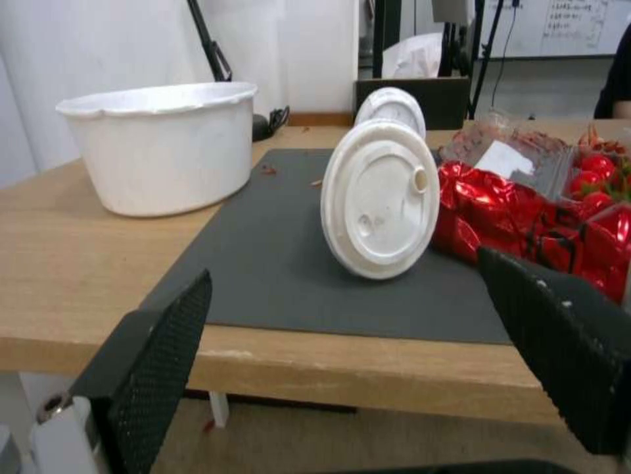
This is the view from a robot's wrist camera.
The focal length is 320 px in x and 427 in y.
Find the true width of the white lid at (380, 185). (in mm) Roughly 86 millimeters.
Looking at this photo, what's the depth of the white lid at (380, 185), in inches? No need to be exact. The white lid at (380, 185) sits about 9 inches away.
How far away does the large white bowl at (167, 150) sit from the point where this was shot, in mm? That's 329 millimeters.
